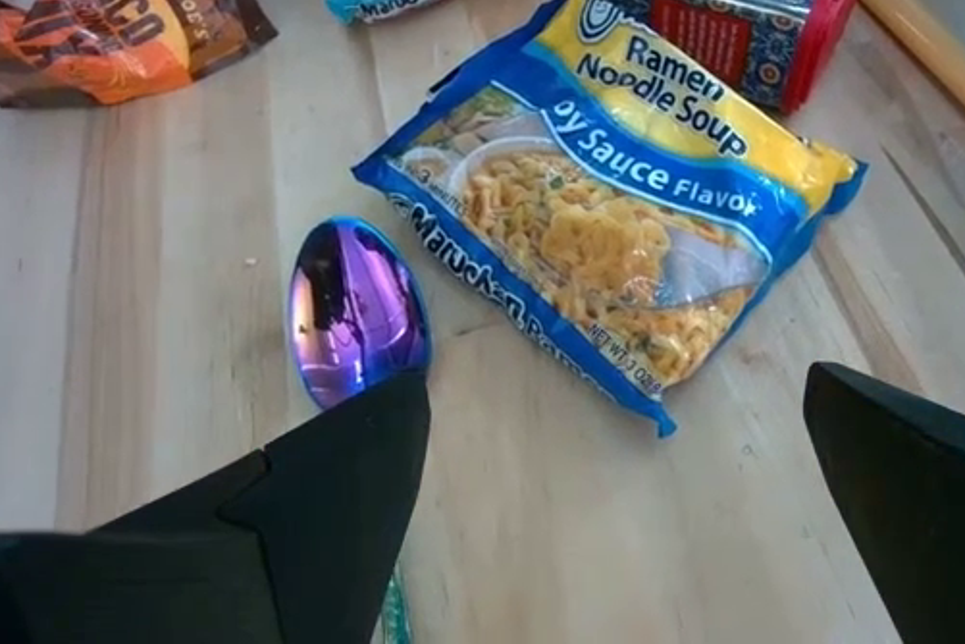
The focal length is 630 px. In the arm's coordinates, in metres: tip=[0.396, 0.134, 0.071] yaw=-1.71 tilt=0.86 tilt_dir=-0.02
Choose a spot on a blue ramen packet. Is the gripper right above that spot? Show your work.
Blue ramen packet: pixel (607, 220)
Where the gripper would land: (653, 491)
Offset right in the image ≈ -0.008 m
Offset up in the image ≈ 0.071 m
Image right, in the arm's axes = (cos(yaw), sin(yaw)) = (cos(-1.71), sin(-1.71)) = (-0.139, -0.990)
Image up, in the arm's axes = (-sin(yaw), cos(yaw)) = (0.990, -0.139)
Move = offset right * image right + offset up * image up = -0.008 * (-0.139, -0.990) + 0.071 * (0.990, -0.139) = (0.071, -0.002) m
New position = tip + move = (0.396, 0.134) + (0.071, -0.002) = (0.467, 0.132) m
Length of the move = sqrt(0.071^2 + (-0.002)^2) = 0.071 m
Lined up (within 0.02 m)? 0.071 >= 0.02, so no
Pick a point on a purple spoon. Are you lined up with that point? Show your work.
Purple spoon: pixel (363, 307)
Where the gripper would land: (653, 491)
Offset right in the image ≈ -0.082 m
Offset up in the image ≈ 0.049 m
Image right, in the arm's axes = (cos(yaw), sin(yaw)) = (cos(-1.71), sin(-1.71)) = (-0.139, -0.990)
Image up, in the arm's axes = (-sin(yaw), cos(yaw)) = (0.990, -0.139)
Move = offset right * image right + offset up * image up = -0.082 * (-0.139, -0.990) + 0.049 * (0.990, -0.139) = (0.060, 0.074) m
New position = tip + move = (0.396, 0.134) + (0.060, 0.074) = (0.456, 0.208) m
Length of the move = sqrt(0.060^2 + 0.074^2) = 0.095 m
Lined up (within 0.02 m)? 0.095 >= 0.02, so no
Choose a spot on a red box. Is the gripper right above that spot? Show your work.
Red box: pixel (734, 6)
Where the gripper would land: (653, 491)
Offset right in the image ≈ 0.037 m
Offset up in the image ≈ 0.147 m
Image right, in the arm's axes = (cos(yaw), sin(yaw)) = (cos(-1.71), sin(-1.71)) = (-0.139, -0.990)
Image up, in the arm's axes = (-sin(yaw), cos(yaw)) = (0.990, -0.139)
Move = offset right * image right + offset up * image up = 0.037 * (-0.139, -0.990) + 0.147 * (0.990, -0.139) = (0.140, -0.057) m
New position = tip + move = (0.396, 0.134) + (0.140, -0.057) = (0.536, 0.077) m
Length of the move = sqrt(0.140^2 + (-0.057)^2) = 0.151 m
Lined up (within 0.02 m)? 0.151 >= 0.02, so no
